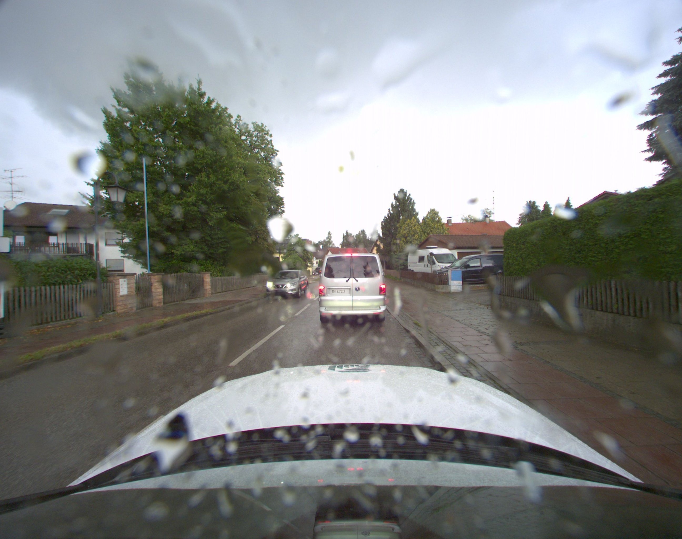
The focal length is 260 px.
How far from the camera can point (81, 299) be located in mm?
7941

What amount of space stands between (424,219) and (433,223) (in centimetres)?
174

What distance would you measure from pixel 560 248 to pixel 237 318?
8.98 meters

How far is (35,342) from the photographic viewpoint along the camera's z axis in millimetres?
5508

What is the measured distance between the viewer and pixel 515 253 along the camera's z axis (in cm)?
750

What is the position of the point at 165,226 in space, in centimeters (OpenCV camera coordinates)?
(-1020, -233, 1444)

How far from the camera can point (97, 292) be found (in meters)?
8.21

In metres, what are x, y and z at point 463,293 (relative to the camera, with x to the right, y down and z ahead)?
(5.91, 1.25, 12.77)

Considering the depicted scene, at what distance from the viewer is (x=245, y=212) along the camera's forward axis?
52.8ft

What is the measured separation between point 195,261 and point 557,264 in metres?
15.9

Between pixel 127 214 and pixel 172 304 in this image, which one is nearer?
pixel 172 304

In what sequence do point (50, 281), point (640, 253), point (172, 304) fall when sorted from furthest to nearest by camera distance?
1. point (172, 304)
2. point (50, 281)
3. point (640, 253)

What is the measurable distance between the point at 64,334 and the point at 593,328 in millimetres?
11407

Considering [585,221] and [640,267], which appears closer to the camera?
[640,267]

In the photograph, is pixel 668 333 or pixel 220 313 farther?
pixel 220 313

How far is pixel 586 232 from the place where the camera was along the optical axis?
492cm

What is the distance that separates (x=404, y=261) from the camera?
85.1 feet

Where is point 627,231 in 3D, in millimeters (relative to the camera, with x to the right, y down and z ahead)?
(4620, -597, 4187)

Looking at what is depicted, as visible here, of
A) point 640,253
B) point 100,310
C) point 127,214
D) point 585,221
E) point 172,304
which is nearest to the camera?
point 640,253

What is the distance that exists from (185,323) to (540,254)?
32.8ft

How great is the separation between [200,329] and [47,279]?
4.79m

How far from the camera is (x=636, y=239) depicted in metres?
4.06

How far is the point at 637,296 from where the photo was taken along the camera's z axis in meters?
4.09
